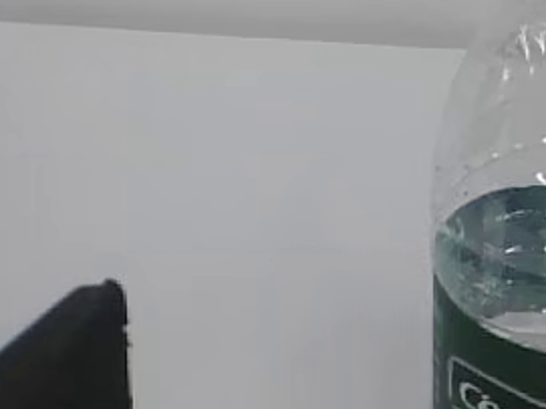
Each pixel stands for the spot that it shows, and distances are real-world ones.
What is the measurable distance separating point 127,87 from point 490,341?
0.312 meters

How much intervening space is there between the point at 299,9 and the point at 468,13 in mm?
92

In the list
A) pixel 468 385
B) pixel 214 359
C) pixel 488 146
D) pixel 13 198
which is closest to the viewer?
pixel 488 146

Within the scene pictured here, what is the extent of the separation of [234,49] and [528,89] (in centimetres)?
33.2

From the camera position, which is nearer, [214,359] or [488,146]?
[488,146]

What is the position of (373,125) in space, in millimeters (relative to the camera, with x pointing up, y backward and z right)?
(35, -445, 45)

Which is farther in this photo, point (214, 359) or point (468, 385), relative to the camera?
point (214, 359)

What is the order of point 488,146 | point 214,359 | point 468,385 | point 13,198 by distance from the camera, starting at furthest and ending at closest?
point 13,198, point 214,359, point 468,385, point 488,146

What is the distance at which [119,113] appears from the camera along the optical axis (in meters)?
0.474

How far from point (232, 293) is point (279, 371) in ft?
0.142

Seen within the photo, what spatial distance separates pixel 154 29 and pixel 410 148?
0.200 metres

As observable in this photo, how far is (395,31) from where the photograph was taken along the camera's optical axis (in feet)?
1.709

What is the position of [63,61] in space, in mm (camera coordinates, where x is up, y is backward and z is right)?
(75, -524, -108)

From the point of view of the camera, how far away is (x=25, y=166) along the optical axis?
445 mm

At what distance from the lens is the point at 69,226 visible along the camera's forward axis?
0.406 meters

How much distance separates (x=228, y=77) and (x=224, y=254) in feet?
0.456

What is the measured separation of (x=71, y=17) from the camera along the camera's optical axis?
573 mm

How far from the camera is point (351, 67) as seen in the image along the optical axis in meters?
0.490

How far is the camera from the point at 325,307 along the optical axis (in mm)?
352

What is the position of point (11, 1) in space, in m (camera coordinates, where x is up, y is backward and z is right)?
(0.116, -0.576, -0.148)

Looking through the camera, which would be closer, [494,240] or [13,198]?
[494,240]

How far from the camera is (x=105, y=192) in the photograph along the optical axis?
0.423 m

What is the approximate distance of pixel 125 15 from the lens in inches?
22.11
